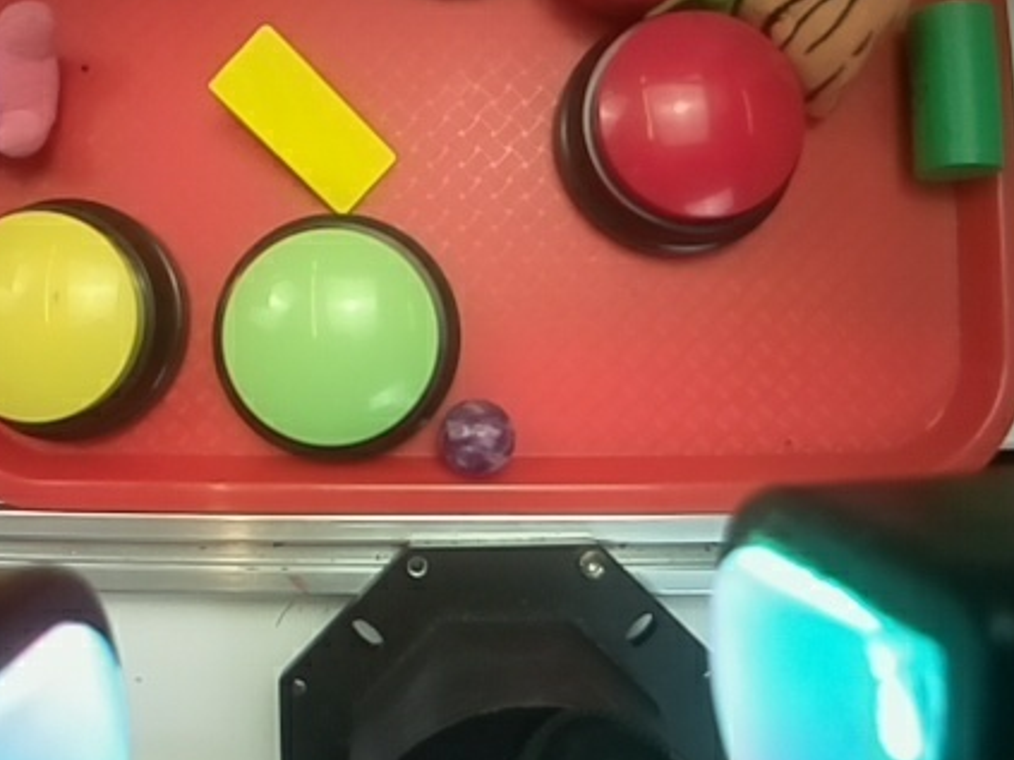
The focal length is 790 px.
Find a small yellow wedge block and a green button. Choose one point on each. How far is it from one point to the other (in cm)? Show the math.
Small yellow wedge block: pixel (303, 116), depth: about 27.6 cm
Green button: pixel (334, 334), depth: about 25.3 cm
Gap across the image: about 7.7 cm
Depth gap = 27.6 - 25.3 = 2.3 cm
Distance = sqrt(gap across the image^2 + depth gap^2) = sqrt(7.7^2 + 2.3^2) = 8.0 cm
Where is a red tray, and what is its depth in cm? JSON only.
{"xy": [849, 394], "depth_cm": 28.7}
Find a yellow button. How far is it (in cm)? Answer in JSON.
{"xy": [41, 317], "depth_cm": 25.5}
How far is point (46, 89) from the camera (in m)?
0.277
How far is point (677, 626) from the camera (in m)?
0.262
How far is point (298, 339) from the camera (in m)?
0.253
